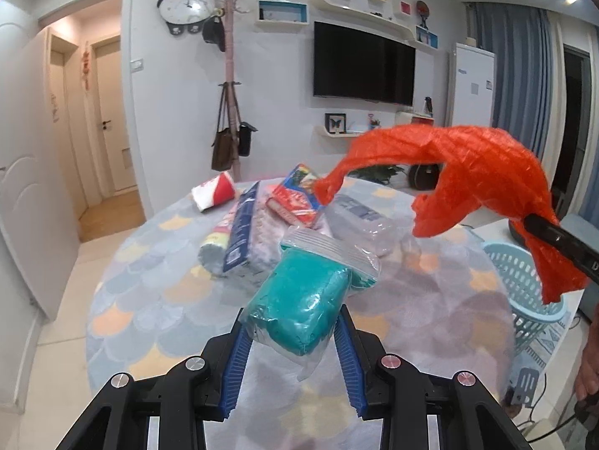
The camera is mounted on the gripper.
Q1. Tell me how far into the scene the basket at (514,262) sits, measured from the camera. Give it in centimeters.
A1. Roughly 48.6 cm.

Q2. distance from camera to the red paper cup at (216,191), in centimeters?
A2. 42.9 cm.

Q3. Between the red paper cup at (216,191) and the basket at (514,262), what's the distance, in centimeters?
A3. roughly 72.1 cm

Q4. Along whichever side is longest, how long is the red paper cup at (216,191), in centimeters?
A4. It measures roughly 7.7 cm.

